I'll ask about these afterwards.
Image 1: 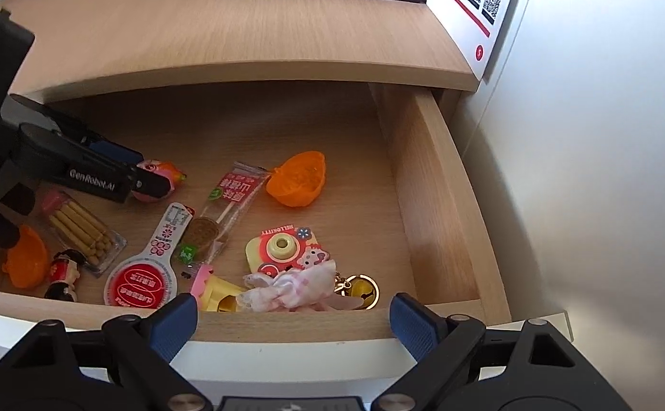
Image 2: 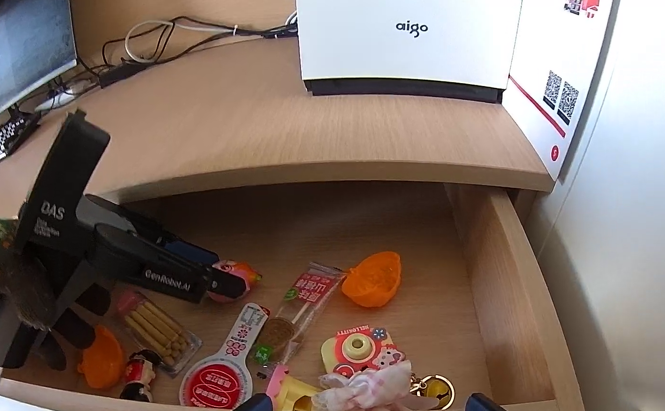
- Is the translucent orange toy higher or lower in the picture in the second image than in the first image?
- Lower
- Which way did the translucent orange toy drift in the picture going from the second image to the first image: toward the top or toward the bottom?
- Toward the top
